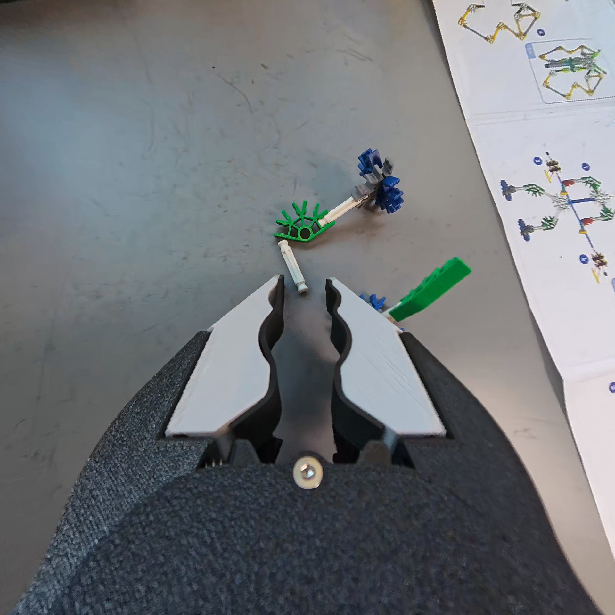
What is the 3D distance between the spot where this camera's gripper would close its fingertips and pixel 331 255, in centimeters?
2.6

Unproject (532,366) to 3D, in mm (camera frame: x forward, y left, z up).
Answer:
(160, -140, -36)

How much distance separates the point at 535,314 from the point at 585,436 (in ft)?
0.248

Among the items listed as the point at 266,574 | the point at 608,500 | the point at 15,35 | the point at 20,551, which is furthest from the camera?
the point at 15,35

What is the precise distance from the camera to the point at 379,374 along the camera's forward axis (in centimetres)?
7.8

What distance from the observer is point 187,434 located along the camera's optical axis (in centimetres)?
6.3

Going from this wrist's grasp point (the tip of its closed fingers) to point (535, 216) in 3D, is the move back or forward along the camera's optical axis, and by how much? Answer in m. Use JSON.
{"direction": "forward", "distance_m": 0.028}

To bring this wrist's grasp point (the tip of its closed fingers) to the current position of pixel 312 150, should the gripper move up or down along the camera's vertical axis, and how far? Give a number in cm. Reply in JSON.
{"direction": "up", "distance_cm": 9.2}

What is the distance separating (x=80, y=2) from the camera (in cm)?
18.0

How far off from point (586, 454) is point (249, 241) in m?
0.238

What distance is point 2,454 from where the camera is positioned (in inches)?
5.03

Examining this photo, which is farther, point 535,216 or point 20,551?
point 535,216

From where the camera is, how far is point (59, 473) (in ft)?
0.421

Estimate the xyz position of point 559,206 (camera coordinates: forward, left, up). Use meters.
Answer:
(0.183, -0.179, 0.072)

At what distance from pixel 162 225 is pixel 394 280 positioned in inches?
5.79

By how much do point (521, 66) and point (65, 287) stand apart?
35.7 cm

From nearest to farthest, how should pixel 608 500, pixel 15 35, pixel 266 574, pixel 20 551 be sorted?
pixel 266 574 < pixel 20 551 < pixel 608 500 < pixel 15 35

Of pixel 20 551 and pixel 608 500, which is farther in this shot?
pixel 608 500

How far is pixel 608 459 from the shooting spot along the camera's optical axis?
0.153 m

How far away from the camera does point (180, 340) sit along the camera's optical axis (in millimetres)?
145

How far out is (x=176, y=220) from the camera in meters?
0.158

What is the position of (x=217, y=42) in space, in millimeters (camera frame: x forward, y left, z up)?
(184, 65, 189)

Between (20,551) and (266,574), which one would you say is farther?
(20,551)

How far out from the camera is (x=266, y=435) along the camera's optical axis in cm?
7.6

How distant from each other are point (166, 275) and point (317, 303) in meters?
0.091

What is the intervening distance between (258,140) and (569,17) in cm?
28.4

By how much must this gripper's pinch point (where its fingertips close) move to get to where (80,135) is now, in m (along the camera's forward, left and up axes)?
(0.010, 0.143, 0.094)
